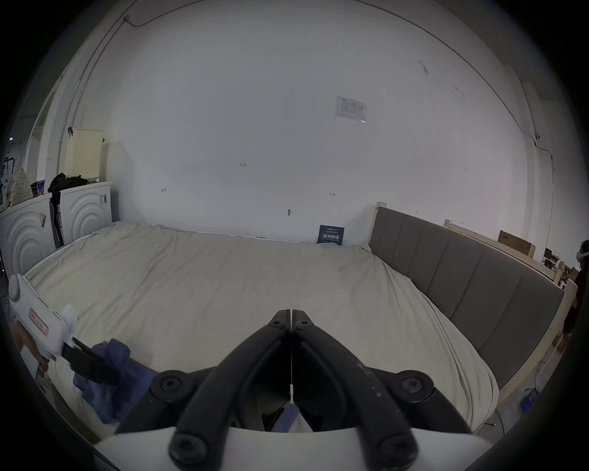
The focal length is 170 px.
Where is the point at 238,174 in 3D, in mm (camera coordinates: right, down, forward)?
(-366, -402, 1057)

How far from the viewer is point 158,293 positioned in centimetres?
41.6

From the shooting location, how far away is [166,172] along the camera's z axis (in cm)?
100.8

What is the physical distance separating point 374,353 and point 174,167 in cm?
148.4

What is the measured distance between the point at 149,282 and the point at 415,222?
3.616ft

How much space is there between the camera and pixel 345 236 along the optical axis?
1211 millimetres

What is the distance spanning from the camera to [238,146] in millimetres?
1003

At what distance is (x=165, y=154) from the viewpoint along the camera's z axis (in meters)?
0.968

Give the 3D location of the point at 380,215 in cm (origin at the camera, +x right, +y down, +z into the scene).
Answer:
(55.0, -13.4, 102.2)

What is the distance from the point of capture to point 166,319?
34.1 centimetres

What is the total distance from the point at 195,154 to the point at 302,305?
1160 mm

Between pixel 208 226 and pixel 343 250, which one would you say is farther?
pixel 208 226

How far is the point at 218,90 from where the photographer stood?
2.826 feet

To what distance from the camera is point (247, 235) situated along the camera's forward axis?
1.174 m

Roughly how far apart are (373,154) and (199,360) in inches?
53.86

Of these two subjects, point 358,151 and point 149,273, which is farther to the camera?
point 358,151

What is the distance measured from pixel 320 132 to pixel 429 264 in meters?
0.981

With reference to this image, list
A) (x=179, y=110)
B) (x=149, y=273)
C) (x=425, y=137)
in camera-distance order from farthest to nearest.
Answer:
(x=425, y=137) → (x=179, y=110) → (x=149, y=273)

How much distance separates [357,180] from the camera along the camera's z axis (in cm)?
110.3

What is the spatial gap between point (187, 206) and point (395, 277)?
1351 millimetres

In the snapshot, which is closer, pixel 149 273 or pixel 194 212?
pixel 149 273

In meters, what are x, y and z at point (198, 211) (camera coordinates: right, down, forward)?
(-0.682, -0.172, 1.109)

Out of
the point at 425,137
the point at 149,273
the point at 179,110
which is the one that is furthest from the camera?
the point at 425,137
